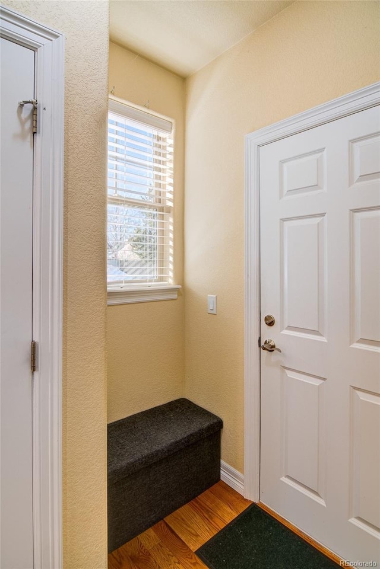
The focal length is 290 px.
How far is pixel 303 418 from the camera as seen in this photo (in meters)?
1.49

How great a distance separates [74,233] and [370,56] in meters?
1.45

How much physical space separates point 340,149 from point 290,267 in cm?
60

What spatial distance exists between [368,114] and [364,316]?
2.90 feet

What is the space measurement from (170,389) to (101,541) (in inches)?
42.5

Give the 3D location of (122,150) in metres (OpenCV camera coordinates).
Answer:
(-0.45, -0.88, 1.88)

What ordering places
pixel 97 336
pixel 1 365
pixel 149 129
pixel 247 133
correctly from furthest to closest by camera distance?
pixel 149 129 > pixel 247 133 > pixel 97 336 > pixel 1 365

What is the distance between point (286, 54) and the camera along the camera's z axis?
1.52m

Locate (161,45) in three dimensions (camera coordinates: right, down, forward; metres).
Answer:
(-0.18, -1.49, 1.80)

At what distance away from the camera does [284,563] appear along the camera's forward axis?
1325mm

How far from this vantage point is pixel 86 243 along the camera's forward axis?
1.06 meters

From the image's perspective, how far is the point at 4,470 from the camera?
91cm

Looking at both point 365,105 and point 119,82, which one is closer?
point 365,105

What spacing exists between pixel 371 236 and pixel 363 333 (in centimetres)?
43

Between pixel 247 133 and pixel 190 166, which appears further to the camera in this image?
pixel 190 166

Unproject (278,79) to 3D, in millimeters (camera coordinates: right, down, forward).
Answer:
(476, -1109, 1553)

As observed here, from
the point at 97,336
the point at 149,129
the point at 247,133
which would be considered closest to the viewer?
the point at 97,336

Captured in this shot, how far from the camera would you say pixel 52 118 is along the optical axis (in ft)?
3.15

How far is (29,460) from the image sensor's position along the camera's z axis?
0.95 meters

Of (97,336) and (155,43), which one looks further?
(155,43)

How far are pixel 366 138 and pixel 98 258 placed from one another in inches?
49.4

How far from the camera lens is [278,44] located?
1551 millimetres

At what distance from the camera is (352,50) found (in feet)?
4.22
